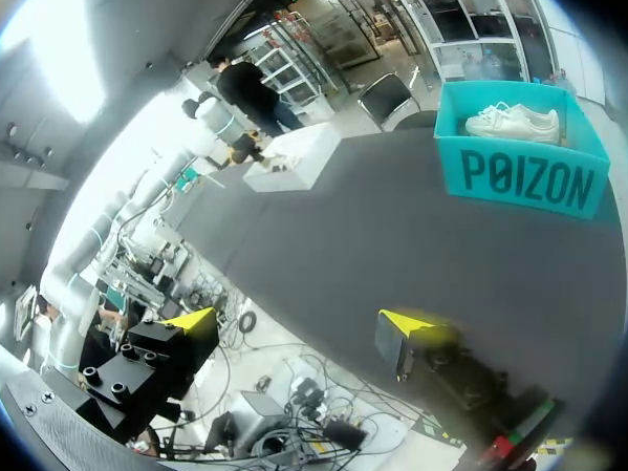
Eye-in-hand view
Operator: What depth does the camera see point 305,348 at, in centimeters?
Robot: ~125.6 cm
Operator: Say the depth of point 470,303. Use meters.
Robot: ~0.298 m
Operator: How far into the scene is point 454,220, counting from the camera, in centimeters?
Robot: ~39.8 cm
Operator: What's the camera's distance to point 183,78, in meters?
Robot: ~3.389 m
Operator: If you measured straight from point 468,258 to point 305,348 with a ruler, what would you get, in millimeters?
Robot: ~1178 mm
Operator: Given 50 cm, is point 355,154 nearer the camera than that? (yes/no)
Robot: no
